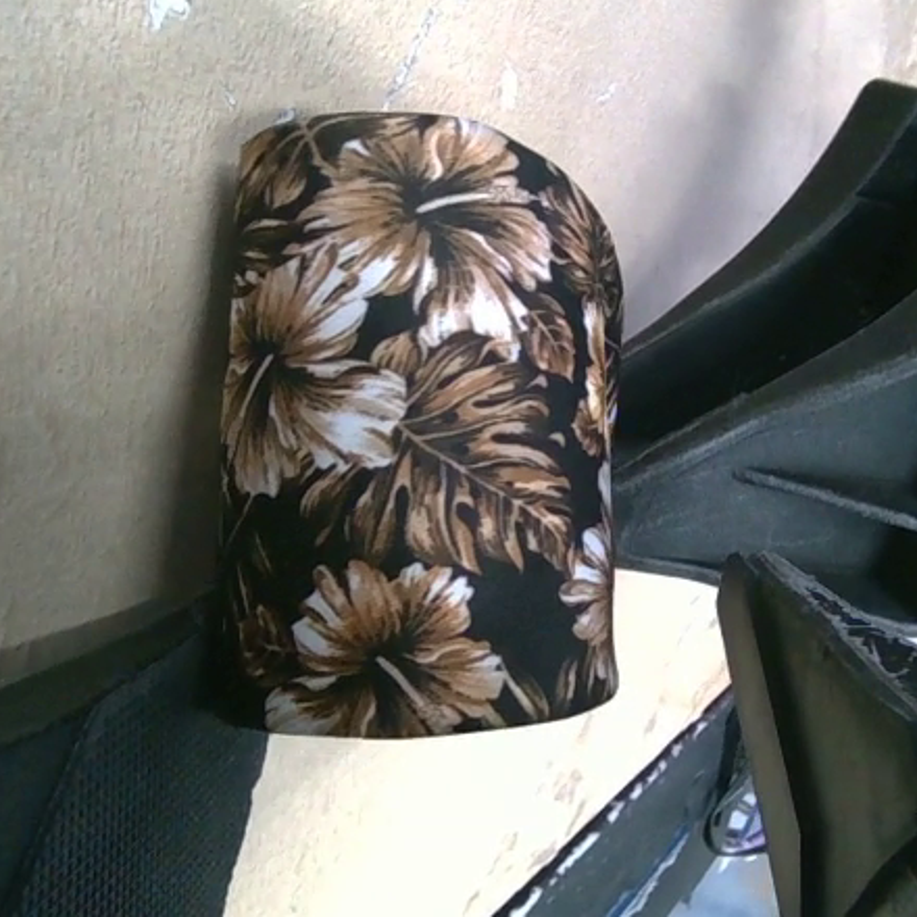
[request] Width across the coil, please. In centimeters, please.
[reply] 5.1 cm.
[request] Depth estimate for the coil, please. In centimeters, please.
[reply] 10.7 cm.
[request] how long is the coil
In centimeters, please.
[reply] 7.6 cm.
